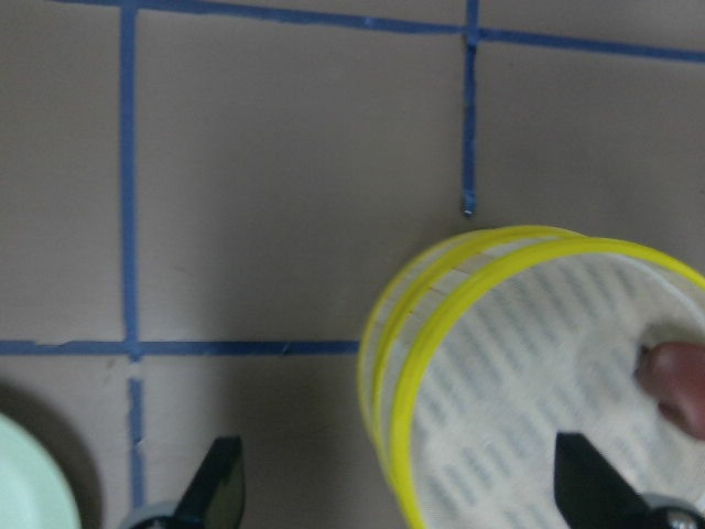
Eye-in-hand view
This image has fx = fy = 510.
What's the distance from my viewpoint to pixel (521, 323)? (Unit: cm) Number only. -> 29.7
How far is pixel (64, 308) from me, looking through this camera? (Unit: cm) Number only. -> 35.4
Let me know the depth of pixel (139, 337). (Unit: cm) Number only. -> 36.2
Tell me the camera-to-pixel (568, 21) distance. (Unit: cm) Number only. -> 40.0
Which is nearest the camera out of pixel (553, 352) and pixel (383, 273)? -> pixel (553, 352)
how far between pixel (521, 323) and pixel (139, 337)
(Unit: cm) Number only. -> 25.8
